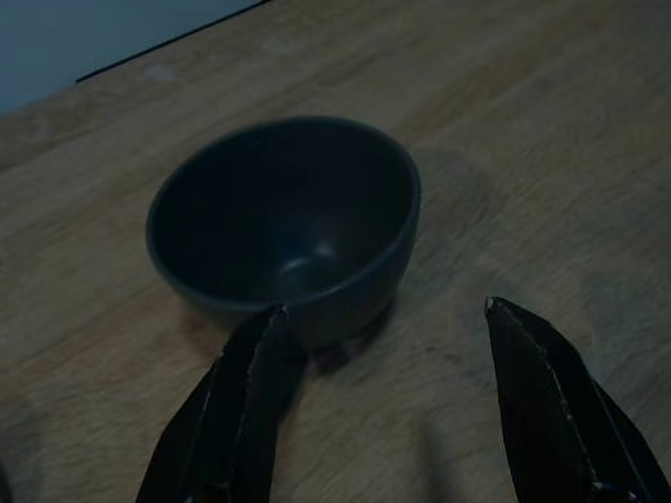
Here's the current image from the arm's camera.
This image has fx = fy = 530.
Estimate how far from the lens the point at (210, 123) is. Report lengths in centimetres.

approximately 34.3 cm

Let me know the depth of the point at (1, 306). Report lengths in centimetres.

approximately 25.5 cm

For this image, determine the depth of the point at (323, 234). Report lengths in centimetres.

approximately 22.9 cm

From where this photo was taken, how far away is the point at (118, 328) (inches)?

approximately 9.3 in

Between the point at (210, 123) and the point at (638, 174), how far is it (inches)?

approximately 9.8 in

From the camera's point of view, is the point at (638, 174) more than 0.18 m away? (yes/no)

yes

